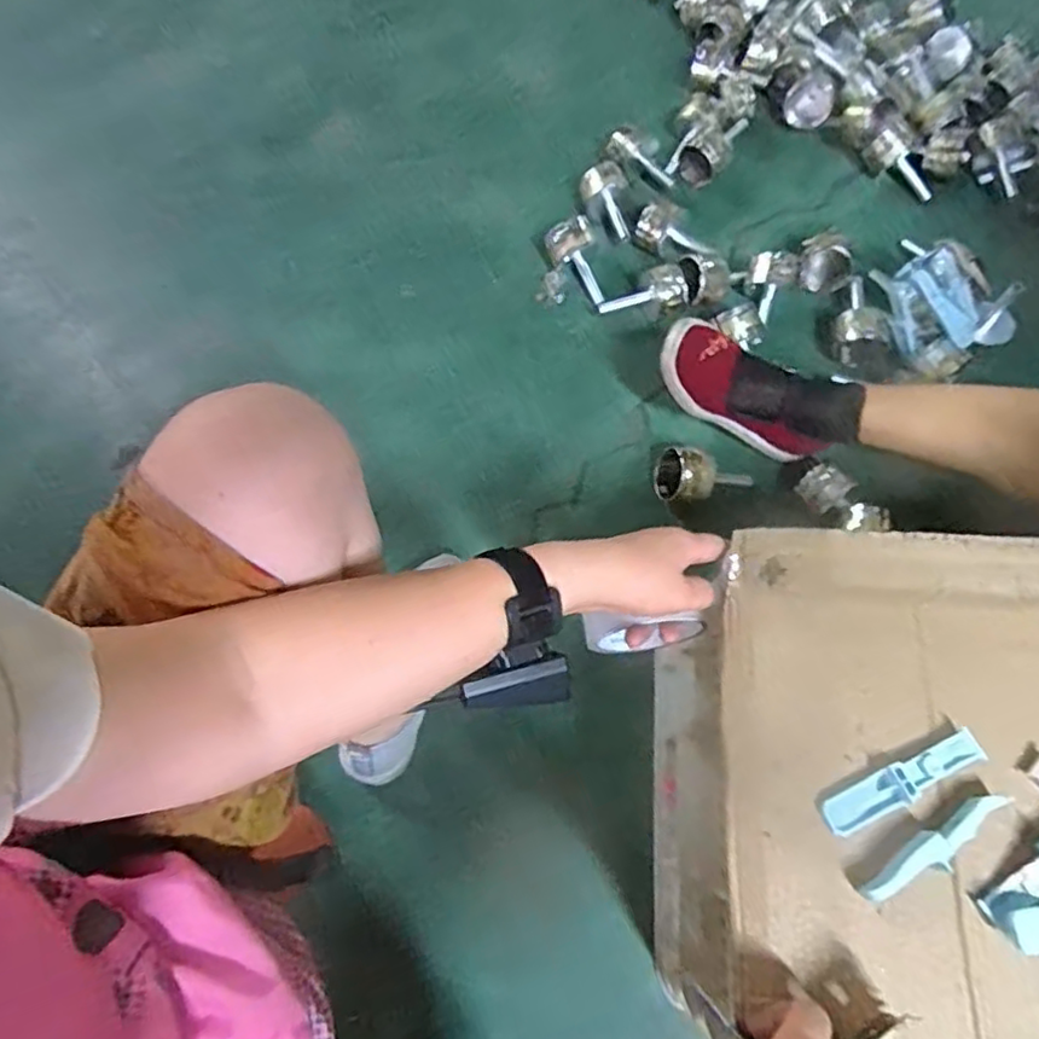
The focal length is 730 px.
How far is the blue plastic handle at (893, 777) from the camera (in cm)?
41.5
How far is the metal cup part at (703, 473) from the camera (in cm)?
77.8
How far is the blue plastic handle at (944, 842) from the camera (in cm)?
39.8
